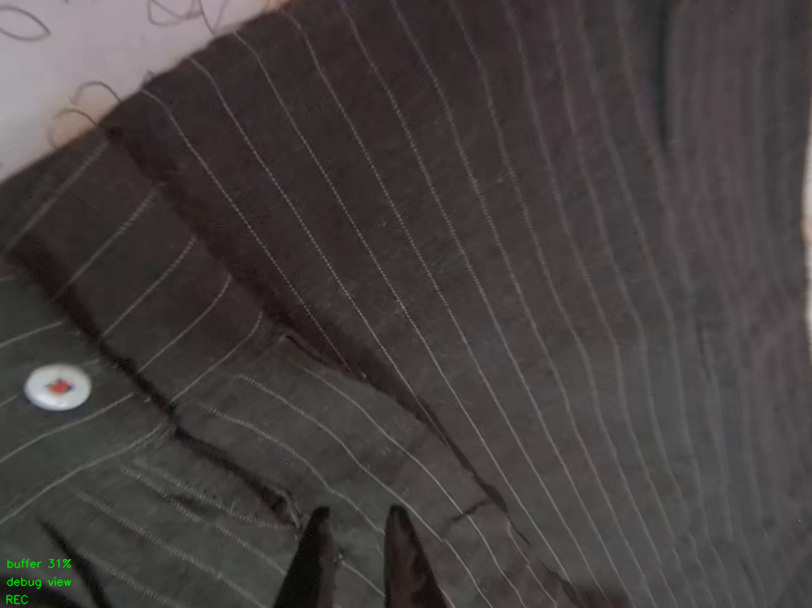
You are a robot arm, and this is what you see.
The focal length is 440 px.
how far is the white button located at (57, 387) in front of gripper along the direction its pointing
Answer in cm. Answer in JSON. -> {"answer_cm": 1.4}
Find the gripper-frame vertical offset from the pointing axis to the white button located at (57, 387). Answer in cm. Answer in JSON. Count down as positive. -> {"down_cm": -2.6}
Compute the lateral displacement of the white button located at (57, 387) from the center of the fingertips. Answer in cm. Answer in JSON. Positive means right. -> {"right_cm": -6.3}
